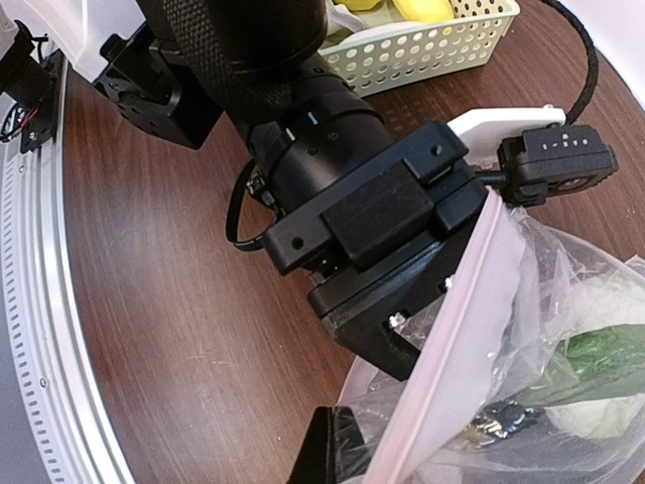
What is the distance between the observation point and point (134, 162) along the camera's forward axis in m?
0.307

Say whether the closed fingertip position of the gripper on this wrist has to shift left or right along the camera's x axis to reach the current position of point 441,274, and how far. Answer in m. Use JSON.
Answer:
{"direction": "right", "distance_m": 0.034}

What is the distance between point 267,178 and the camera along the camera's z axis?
0.137 metres

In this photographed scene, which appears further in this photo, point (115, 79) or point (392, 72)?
point (392, 72)

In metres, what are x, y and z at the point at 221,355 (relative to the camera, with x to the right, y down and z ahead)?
(-0.084, 0.092, 0.253)

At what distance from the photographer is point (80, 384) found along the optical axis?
0.818 feet

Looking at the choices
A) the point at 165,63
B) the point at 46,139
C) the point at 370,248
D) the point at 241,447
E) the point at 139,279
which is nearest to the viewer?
the point at 370,248

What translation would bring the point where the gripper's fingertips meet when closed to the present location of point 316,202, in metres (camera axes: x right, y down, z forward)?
(-0.005, -0.065, 0.001)

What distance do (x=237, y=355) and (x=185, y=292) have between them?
6.8 centimetres

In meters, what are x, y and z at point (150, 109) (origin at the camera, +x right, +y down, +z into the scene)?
(-0.088, -0.065, 0.146)

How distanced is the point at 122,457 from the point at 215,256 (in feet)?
0.698

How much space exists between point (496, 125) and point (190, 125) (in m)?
0.142

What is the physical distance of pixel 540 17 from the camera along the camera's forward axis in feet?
1.092

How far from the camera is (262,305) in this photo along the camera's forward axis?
261 mm

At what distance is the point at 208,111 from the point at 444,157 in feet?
0.427

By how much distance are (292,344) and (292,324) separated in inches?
0.61

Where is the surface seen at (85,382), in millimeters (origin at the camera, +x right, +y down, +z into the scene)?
(-232, 136, 250)

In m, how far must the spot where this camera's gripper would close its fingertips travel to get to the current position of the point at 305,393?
0.163

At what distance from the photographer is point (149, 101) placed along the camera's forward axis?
0.484 ft

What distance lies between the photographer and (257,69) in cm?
10.5

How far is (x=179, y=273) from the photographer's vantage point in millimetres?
273

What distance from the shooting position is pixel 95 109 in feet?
1.100

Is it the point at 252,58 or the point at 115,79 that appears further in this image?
the point at 115,79

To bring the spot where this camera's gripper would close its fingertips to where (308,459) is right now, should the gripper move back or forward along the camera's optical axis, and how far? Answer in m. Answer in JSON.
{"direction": "back", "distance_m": 0.027}

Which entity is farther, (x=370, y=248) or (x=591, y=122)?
(x=591, y=122)

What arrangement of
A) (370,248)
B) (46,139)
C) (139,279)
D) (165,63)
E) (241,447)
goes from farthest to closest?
(46,139)
(139,279)
(241,447)
(165,63)
(370,248)
